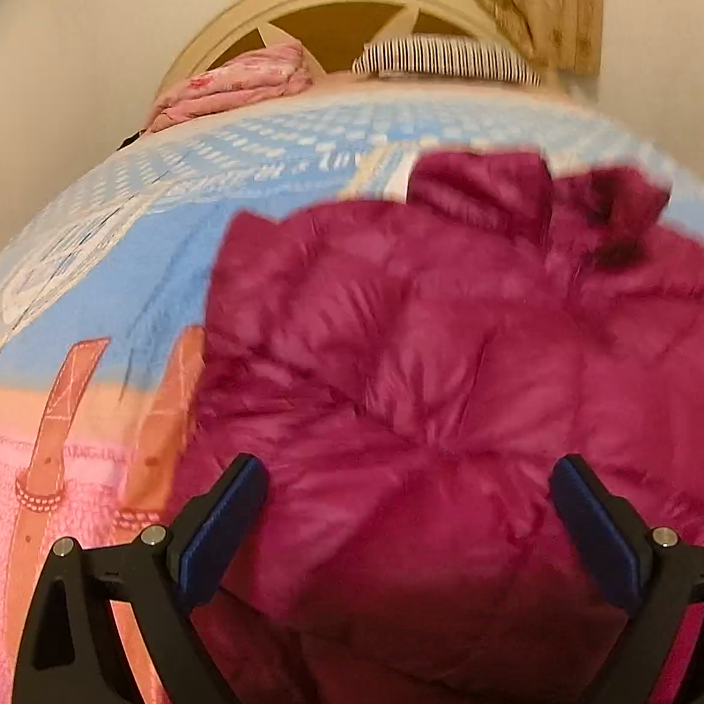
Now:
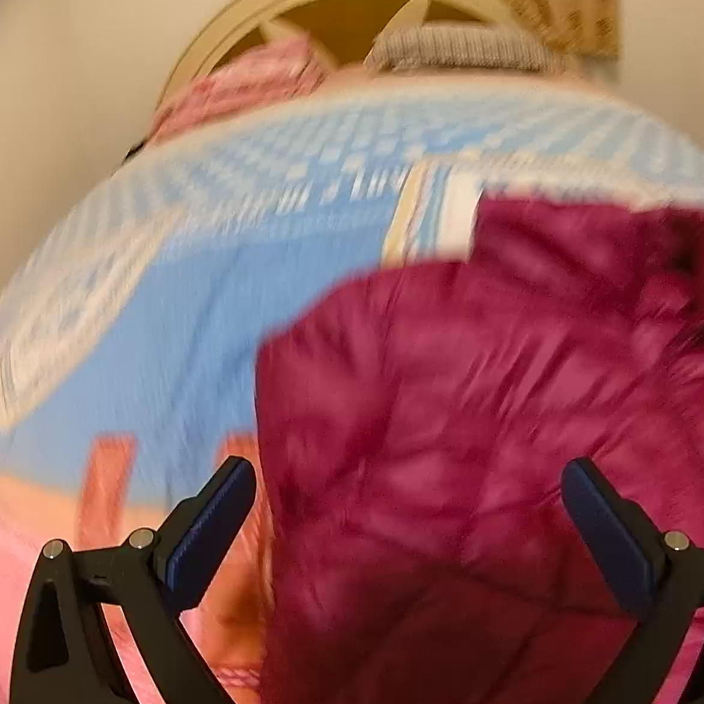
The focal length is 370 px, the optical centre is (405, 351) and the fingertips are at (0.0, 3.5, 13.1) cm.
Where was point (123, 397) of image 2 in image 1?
[103, 311]
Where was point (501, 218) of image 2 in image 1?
[430, 169]
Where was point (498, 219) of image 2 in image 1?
[427, 170]
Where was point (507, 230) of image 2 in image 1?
[434, 178]
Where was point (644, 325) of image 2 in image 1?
[555, 251]
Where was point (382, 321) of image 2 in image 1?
[320, 232]
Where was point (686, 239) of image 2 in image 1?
[606, 195]
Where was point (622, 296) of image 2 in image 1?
[530, 224]
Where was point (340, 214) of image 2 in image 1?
[307, 180]
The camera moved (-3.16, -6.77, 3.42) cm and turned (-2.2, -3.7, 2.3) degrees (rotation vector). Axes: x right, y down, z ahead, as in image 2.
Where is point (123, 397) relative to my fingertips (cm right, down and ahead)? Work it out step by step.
Match in image 1: (103, 311)
Lens distortion: too large to triangulate
Depth by eye ~ 21.3 cm
Right of the camera ~ -20.9 cm
Down from the camera ~ 3.4 cm
Offset = (right, down, depth) - fingertips = (-20.9, 3.4, 21.3) - (0.0, 3.5, 13.1) = (-20.9, -0.1, 8.2) cm
Would closing now pinch that exact spot? no
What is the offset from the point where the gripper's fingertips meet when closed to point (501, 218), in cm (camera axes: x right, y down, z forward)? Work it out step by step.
Match in image 1: (430, 169)
Lens distortion: too large to triangulate
Depth by eye ~ 21.8 cm
Right of the camera ~ 6.1 cm
Down from the camera ~ -8.4 cm
Offset = (right, down, depth) - fingertips = (6.1, -8.4, 21.8) - (0.0, 3.5, 13.1) = (6.1, -11.9, 8.7) cm
Would closing now pinch that exact spot? no
